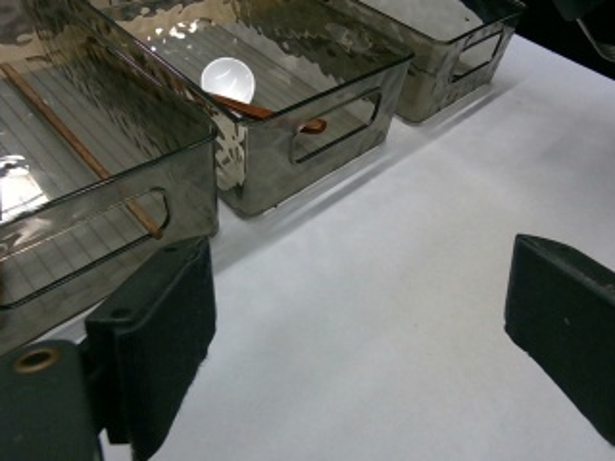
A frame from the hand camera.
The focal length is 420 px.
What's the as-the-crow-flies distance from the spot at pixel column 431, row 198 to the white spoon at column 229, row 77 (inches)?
approximately 7.5 inches
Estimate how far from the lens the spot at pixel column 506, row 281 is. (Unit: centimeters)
approximately 26.4 centimeters
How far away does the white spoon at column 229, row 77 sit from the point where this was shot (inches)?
approximately 13.5 inches
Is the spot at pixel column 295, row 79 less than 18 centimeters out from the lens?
no
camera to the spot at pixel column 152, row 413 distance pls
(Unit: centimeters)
approximately 6.9 centimeters
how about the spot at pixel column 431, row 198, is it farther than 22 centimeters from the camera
yes
